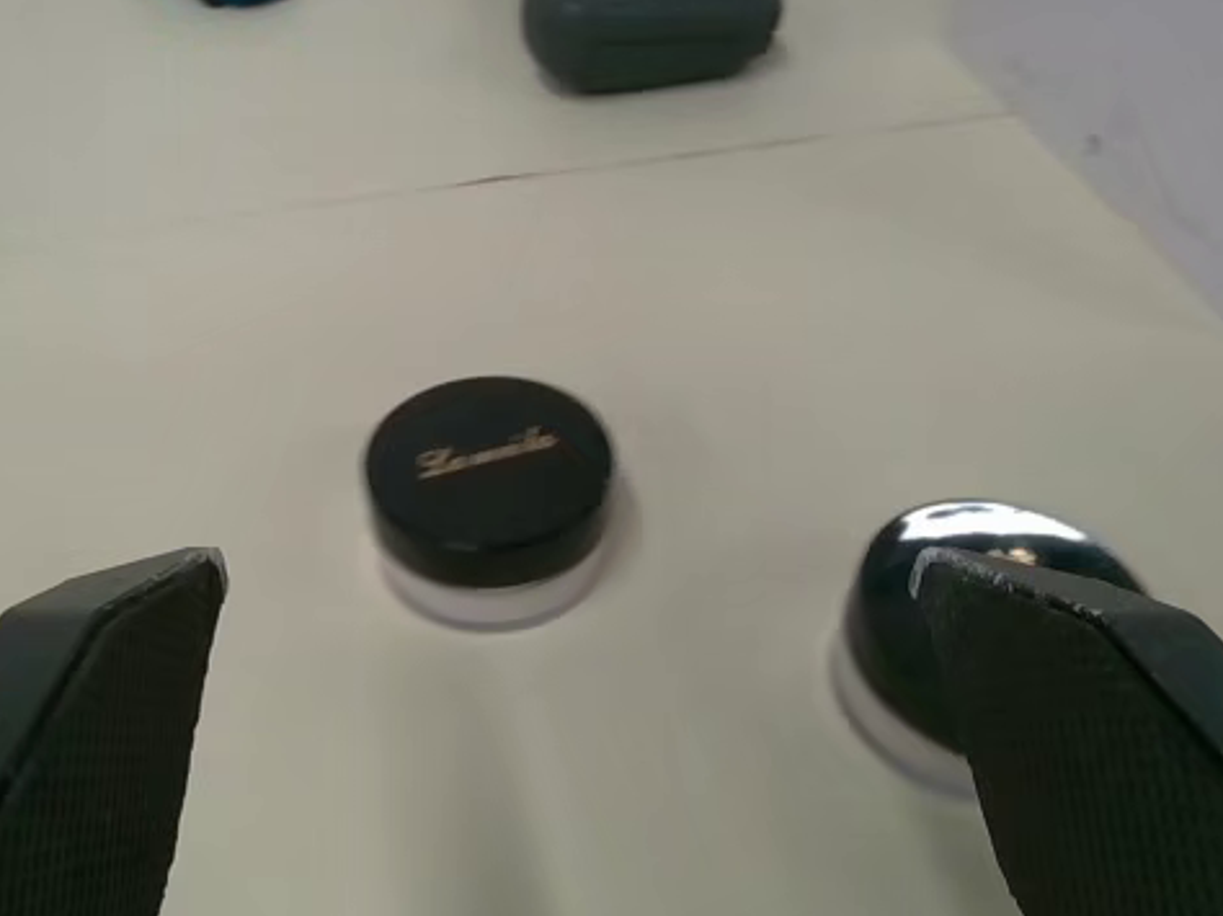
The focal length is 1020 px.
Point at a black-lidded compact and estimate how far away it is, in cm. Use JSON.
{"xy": [491, 468], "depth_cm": 21.2}
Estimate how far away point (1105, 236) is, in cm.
31.0
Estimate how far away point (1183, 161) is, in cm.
27.7
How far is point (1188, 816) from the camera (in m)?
0.064
